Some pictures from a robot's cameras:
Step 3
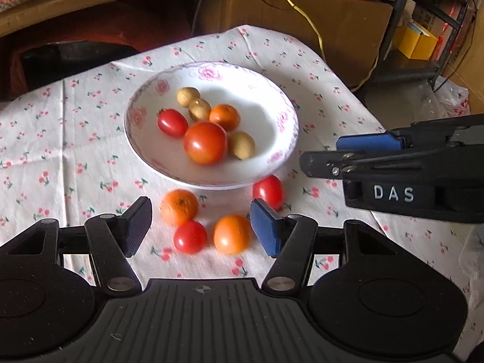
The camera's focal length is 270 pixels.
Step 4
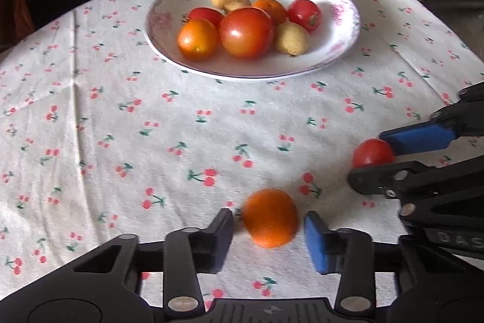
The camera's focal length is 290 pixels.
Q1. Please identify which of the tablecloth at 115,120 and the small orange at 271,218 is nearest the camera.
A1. The small orange.

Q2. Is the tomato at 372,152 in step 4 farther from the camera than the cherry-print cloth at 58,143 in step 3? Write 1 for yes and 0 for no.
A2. 0

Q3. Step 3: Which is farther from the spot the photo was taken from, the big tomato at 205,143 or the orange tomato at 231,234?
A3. The big tomato.

